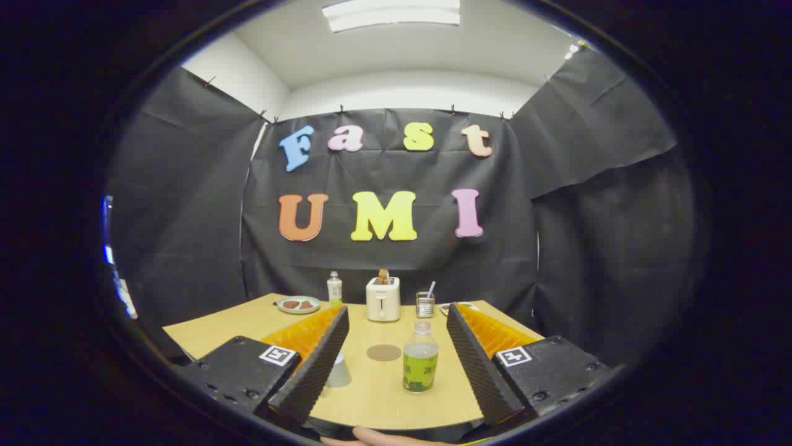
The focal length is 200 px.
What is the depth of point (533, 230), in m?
0.98
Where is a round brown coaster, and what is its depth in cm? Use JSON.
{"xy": [383, 352], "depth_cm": 45.8}
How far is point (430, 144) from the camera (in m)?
1.13
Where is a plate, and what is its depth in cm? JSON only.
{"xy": [297, 303], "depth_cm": 75.5}
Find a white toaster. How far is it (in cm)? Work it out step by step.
Location: (383, 298)
Opposite edges: (366, 300), (400, 298)
Size in the image = √((400 - 366)² + (300 - 298)²) = 34 px
Actual size ≈ 12.8 cm
Depth = focal length × actual size / size in the image = 200 × 12.8 / 34 = 75.3 cm
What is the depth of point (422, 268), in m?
1.01
